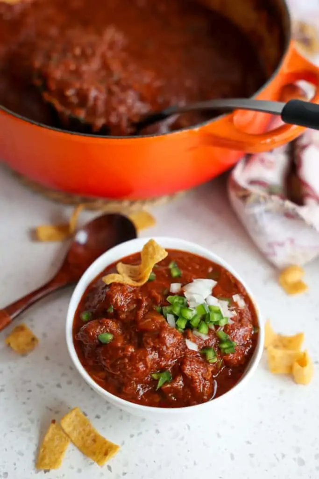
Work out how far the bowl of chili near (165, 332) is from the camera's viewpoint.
0.480 m
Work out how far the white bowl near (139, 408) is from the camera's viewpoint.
0.470 m
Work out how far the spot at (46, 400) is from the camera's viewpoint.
0.525 m
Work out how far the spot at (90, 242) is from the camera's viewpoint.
0.583 m
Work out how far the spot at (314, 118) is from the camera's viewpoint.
0.499 m
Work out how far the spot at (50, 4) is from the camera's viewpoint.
0.679 m
